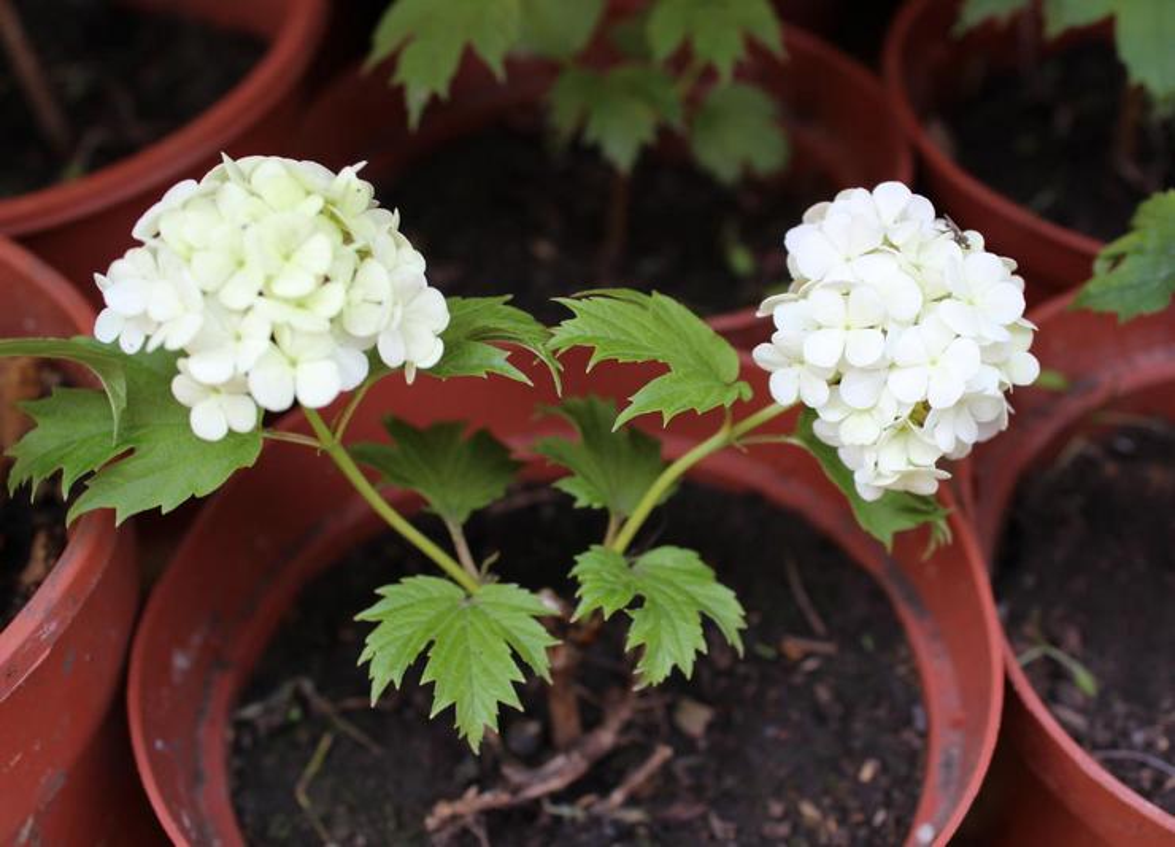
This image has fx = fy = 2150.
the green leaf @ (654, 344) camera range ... 52.9 cm
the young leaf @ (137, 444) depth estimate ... 52.1 cm
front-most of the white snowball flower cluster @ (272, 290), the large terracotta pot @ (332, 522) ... the white snowball flower cluster
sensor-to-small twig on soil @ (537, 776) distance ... 60.2 cm
